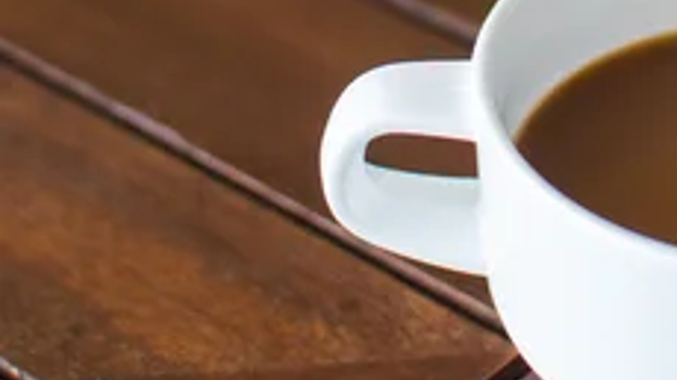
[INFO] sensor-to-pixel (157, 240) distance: 57.0 centimetres
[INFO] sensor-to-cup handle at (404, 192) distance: 54.5 centimetres
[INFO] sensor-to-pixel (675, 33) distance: 56.5 centimetres
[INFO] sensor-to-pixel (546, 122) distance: 54.5 centimetres
